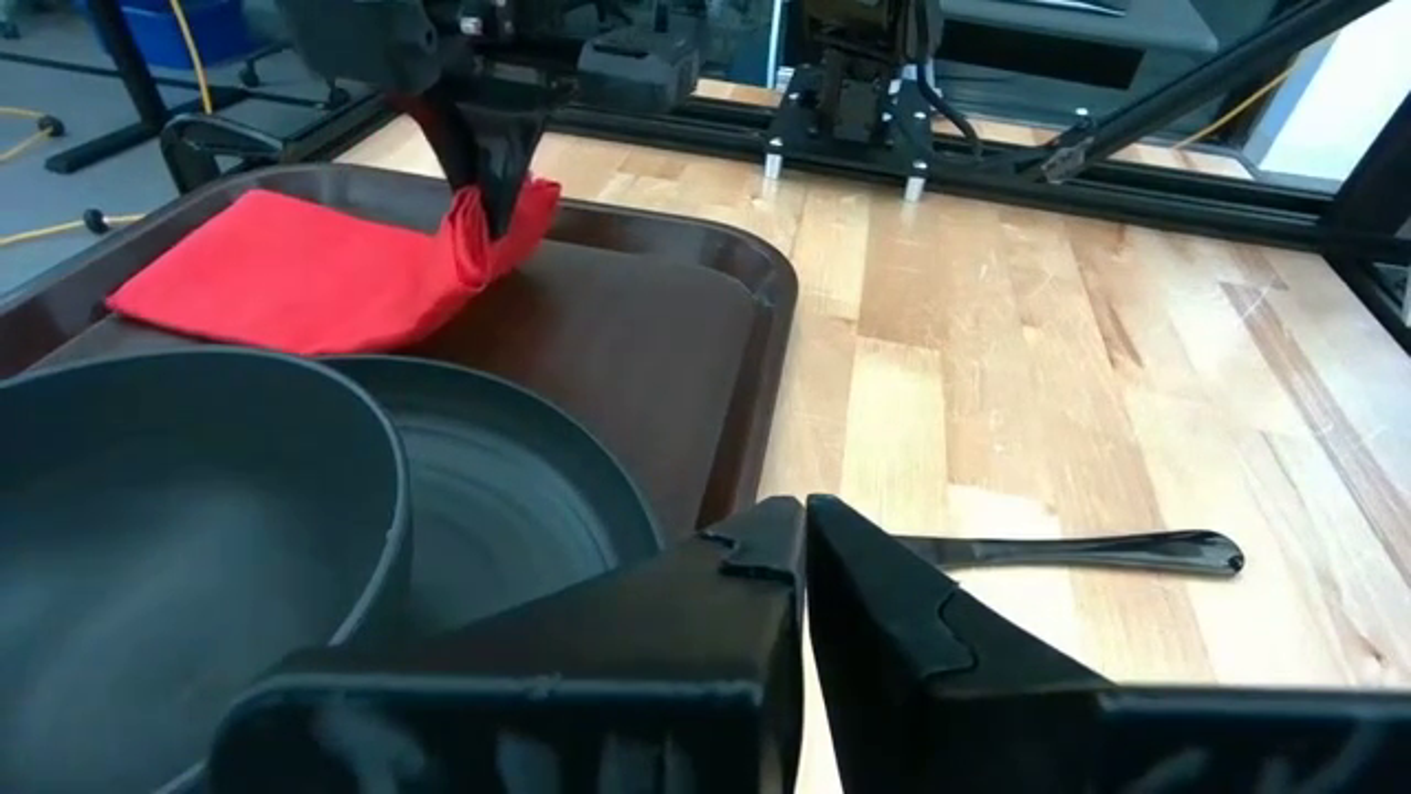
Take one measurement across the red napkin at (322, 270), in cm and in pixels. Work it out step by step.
Actual span ≈ 20.5 cm
Edge pixels: (132, 278), (517, 263)
Span in pixels = sqrt((517 - 132)^2 + (278 - 263)^2) = 385 px
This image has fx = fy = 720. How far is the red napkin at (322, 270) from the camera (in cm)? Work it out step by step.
Distance from the camera = focal length * actual span / span in pixels = 720 * 20.5 / 385 = 38.3 cm
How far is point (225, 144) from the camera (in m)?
0.468
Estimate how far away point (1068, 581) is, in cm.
28.4
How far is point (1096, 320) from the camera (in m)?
0.428
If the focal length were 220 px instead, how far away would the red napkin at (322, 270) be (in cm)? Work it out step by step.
Distance from the camera = focal length * actual span / span in pixels = 220 * 20.5 / 385 = 11.7 cm
